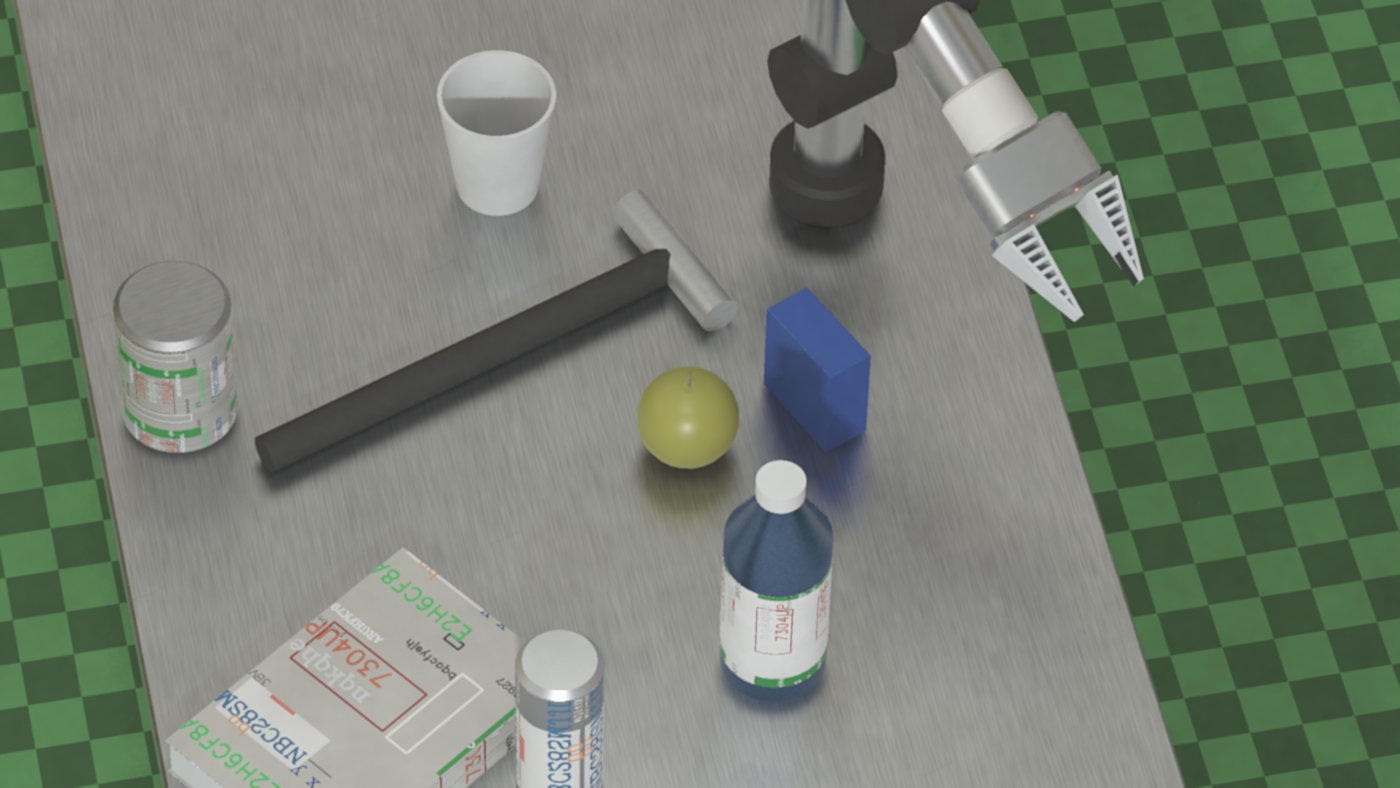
The box near (816, 369) lies at roughly 391 centimetres from the camera.
The camera sees the bottle near (776, 588) at a depth of 375 centimetres.
Seen from the camera, the hammer near (518, 334) lies at a depth of 399 centimetres.
The depth of the spot at (1226, 655) is 480 centimetres.
The spot at (664, 679) has a depth from the camera of 385 centimetres.
The segment joining the spot at (518, 148) and the box near (816, 369) has a length of 26 centimetres.
